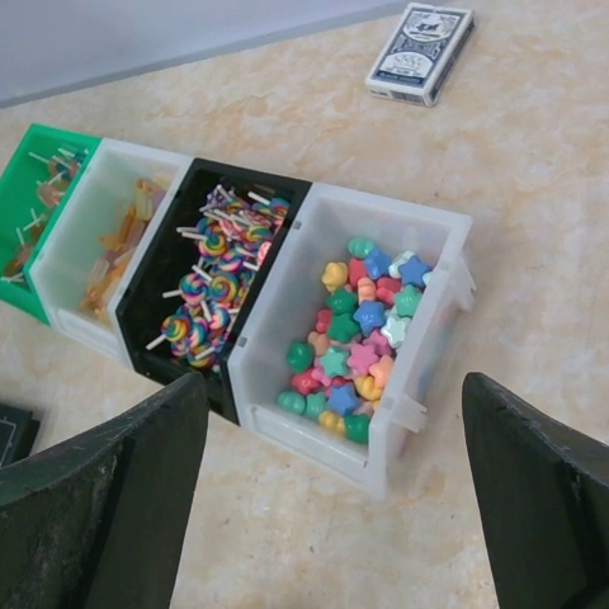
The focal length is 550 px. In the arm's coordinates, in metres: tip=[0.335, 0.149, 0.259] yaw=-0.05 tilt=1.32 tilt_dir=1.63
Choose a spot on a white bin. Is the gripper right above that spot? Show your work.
White bin: at (343, 215)
Where the gripper would land: (488, 486)
Gap right in the picture ≈ -0.074 m
Gap up in the picture ≈ 0.187 m
Picture right, in the arm's axes = (cos(yaw), sin(yaw)) = (cos(-0.05), sin(-0.05)) = (0.999, -0.050)
Picture up, in the arm's axes = (-sin(yaw), cos(yaw)) = (0.050, 0.999)
Move = gap right × picture right + gap up × picture up = -0.074 × (0.999, -0.050) + 0.187 × (0.050, 0.999) = (-0.065, 0.191) m
Goal = tip + move = (0.335, 0.149) + (-0.065, 0.191) = (0.270, 0.340) m
Length of the move = √((-0.065)² + 0.191²) = 0.202 m
Lined up (within 0.02 m)? 0.202 ≥ 0.02, so no
